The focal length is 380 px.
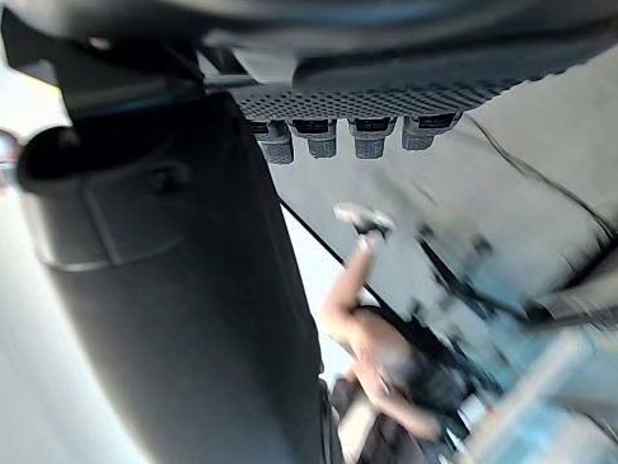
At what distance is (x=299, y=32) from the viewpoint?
0.058 meters

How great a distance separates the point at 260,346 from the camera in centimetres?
7.2

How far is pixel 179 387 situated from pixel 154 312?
0.015 meters

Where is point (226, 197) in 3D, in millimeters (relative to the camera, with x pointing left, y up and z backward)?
(13, 5, -63)

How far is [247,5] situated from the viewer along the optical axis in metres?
0.052

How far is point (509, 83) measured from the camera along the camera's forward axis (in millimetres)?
73

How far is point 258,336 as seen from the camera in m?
0.071

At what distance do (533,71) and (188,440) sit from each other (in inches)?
3.65

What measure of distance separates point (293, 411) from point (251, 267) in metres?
0.036

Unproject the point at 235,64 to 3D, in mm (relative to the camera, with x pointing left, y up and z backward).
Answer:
(12, 28, -65)

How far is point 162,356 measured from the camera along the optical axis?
6.3cm

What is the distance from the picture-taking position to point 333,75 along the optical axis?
70 mm

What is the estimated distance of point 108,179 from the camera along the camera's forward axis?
0.054 metres

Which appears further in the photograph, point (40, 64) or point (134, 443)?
point (134, 443)

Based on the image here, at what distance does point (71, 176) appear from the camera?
0.179ft

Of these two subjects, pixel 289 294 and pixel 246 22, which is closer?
pixel 246 22

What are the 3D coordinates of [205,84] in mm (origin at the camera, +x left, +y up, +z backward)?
(17, 24, -66)

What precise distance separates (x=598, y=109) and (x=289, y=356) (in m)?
1.008

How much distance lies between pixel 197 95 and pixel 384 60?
0.031 meters

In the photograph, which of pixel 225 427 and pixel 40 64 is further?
pixel 225 427

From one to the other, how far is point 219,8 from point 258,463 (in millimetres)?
82
